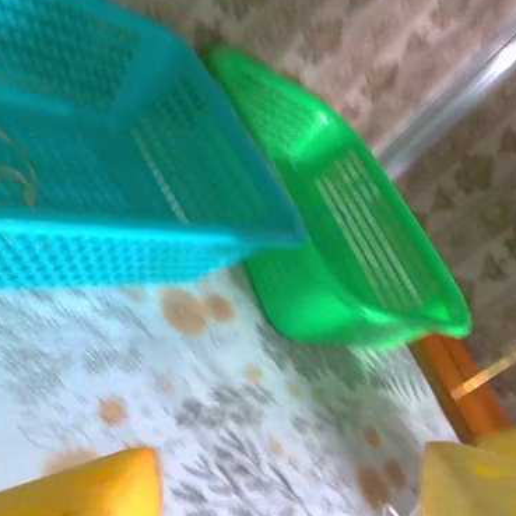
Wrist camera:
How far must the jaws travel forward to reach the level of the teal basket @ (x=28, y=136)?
Roughly 14.7 in.
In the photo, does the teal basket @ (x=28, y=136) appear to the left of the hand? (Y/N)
Y
